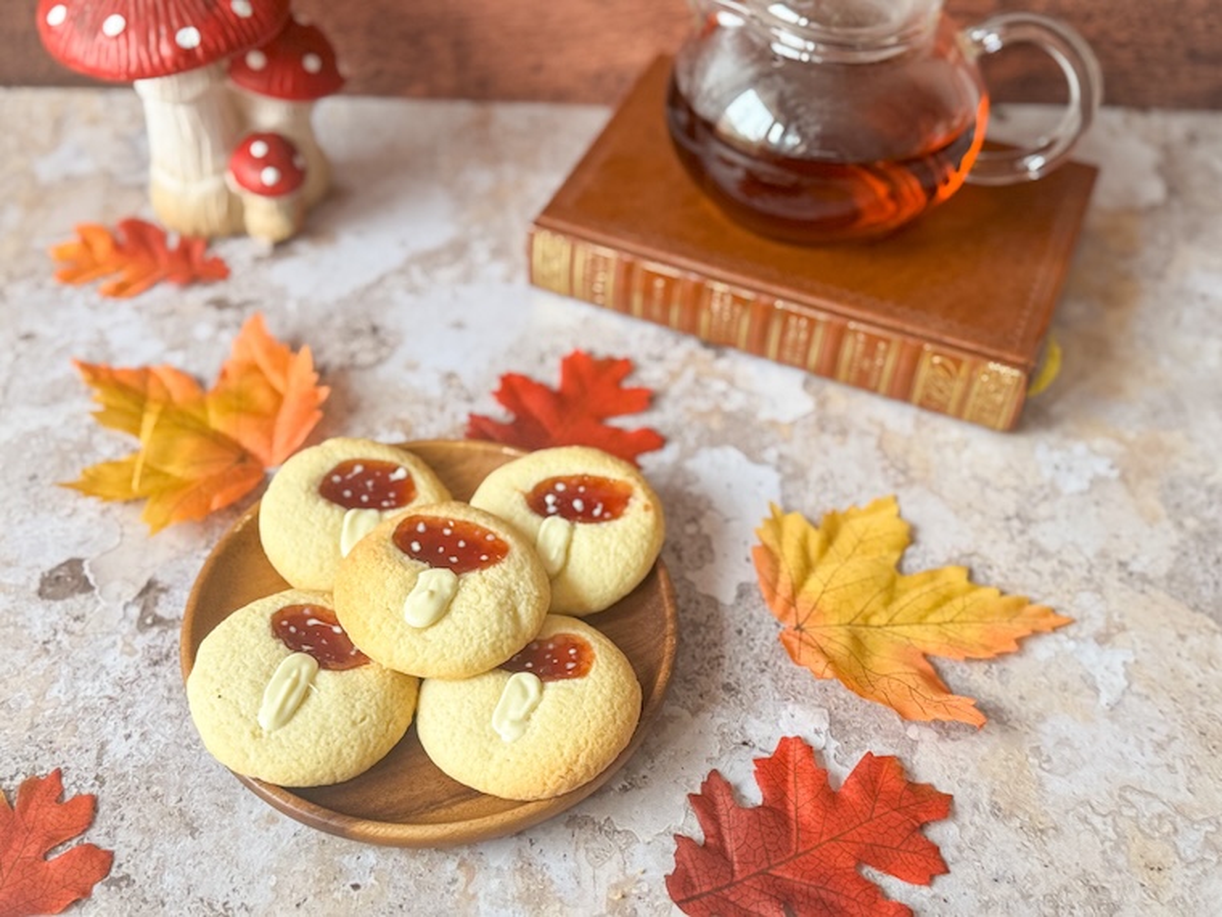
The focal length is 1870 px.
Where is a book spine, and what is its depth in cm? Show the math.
Location: (780, 332)
Edges: (529, 254), (1021, 404)
Size in the image = sqrt((1021 - 529)^2 + (404 - 254)^2) = 514 px
True size ≈ 18.8 cm
Distance = focal length * true size / size in the image = 1870 * 18.8 / 514 = 68.4 cm
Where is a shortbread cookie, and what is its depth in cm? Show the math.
Location: (295, 695)
Edges: (195, 658), (402, 734)
Size in the image = sqrt((402 - 195)^2 + (734 - 658)^2) = 221 px
True size ≈ 6.5 cm
Distance = focal length * true size / size in the image = 1870 * 6.5 / 221 = 55.0 cm
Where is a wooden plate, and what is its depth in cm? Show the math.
Location: (409, 774)
Edges: (182, 673), (660, 707)
Size in the image = sqrt((660 - 182)^2 + (707 - 673)^2) = 479 px
True size ≈ 14.2 cm
Distance = focal length * true size / size in the image = 1870 * 14.2 / 479 = 55.4 cm
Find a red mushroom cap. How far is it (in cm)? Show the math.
Location: (290, 66)
Edges: (230, 71), (335, 61)
Size in the image = sqrt((335 - 230)^2 + (71 - 61)^2) = 105 px
True size ≈ 3.9 cm
Distance = focal length * true size / size in the image = 1870 * 3.9 / 105 = 69.5 cm
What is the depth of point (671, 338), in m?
0.71
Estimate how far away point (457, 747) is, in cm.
54.5
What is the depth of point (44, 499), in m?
0.64
